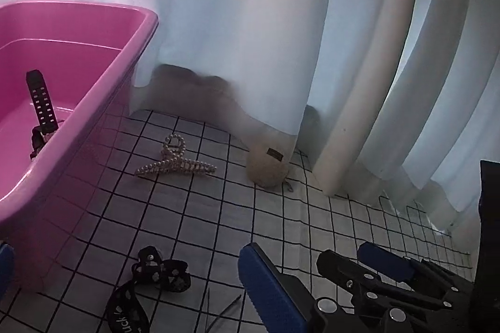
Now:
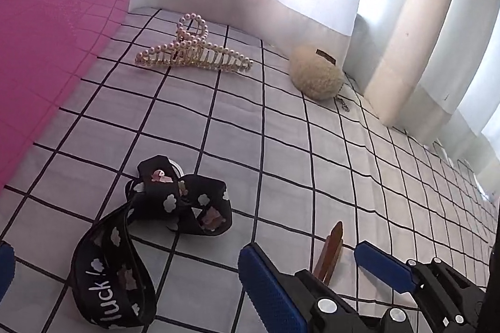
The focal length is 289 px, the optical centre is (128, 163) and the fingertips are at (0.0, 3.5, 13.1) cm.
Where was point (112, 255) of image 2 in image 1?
[126, 303]
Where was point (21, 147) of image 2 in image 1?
[67, 241]
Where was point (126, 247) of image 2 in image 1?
[133, 299]
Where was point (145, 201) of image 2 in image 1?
[143, 275]
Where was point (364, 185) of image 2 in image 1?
[293, 250]
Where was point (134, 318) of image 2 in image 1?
out of view
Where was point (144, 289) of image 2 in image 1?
[143, 320]
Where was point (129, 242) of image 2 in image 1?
[134, 296]
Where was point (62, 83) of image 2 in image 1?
[89, 195]
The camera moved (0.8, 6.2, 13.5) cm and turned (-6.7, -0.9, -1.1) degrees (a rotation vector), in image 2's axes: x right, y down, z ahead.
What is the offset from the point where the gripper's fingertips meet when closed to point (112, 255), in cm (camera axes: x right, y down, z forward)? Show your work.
Match in image 1: (126, 303)
Lens distortion: large, but it has little effect on this depth
With the camera's turn undone = (126, 303) rotated by (6.7, 0.9, 1.1) degrees = (128, 263)
Parallax in x = 128 - 112 = 16 px
Pixels from centre = 128 - 128 = 0 px
Depth = (focal length * move right - pixels from centre * move ahead) / parallax = (289 * 0.8 - 0 * 13.5) / 16 = (231.2 - 0) / 16 = 231.2 / 16 = 14.4 cm
Right of the camera ~ -0.8 cm
Down from the camera ~ 4.8 cm
Offset = (right, down, depth) - fingertips = (-0.8, 4.8, 14.4) - (0.0, 3.5, 13.1) = (-0.8, 1.3, 1.3) cm
Between the fingers? maybe
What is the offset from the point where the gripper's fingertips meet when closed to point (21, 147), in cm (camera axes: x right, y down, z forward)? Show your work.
Match in image 1: (67, 241)
Lens distortion: too large to triangulate
Estimated depth ~ 17.8 cm
Right of the camera ~ -6.9 cm
Down from the camera ~ -1.0 cm
Offset = (right, down, depth) - fingertips = (-6.9, -1.0, 17.8) - (0.0, 3.5, 13.1) = (-6.9, -4.5, 4.7) cm
Between the fingers? no
